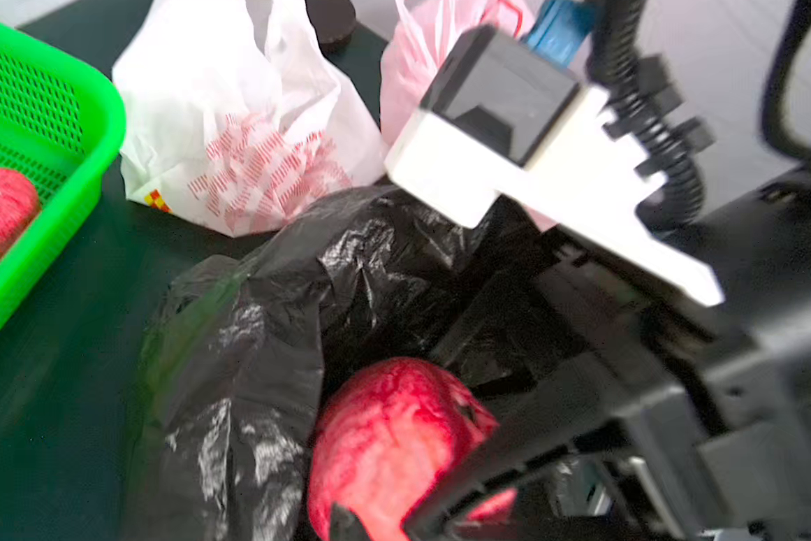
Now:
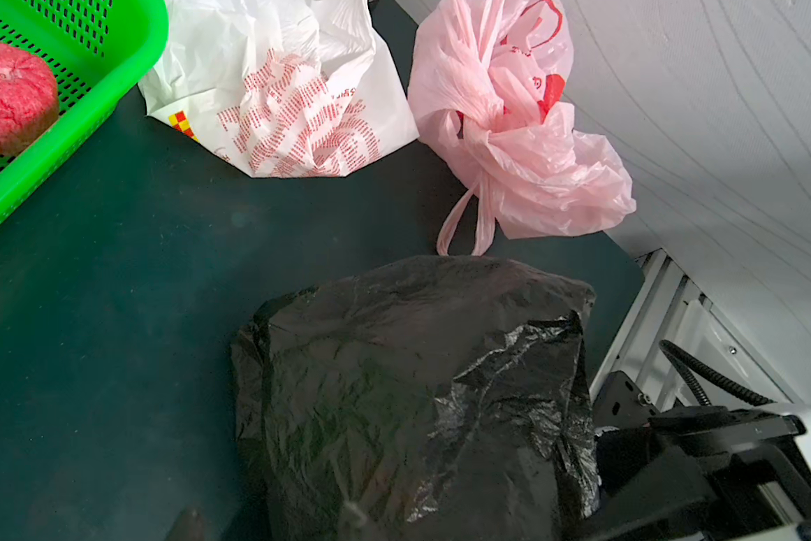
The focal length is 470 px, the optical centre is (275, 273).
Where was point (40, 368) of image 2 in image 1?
[47, 458]
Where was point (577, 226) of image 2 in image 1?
hidden
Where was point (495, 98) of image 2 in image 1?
hidden
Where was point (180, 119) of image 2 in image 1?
[155, 197]
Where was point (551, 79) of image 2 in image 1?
hidden
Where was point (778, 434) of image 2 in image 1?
moved
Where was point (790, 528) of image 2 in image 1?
moved
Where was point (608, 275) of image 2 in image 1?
hidden
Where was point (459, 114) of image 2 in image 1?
hidden
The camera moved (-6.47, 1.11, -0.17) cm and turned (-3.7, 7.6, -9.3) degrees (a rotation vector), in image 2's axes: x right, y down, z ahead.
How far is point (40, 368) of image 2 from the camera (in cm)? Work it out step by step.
Same point in image 1: (47, 458)
Lens distortion: small, but non-square pixels can throw off triangulation
Depth by eye ≈ 32.3 cm
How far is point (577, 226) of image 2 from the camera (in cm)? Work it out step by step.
Same point in image 1: hidden, so can't triangulate
Depth by eye ≈ 39.1 cm
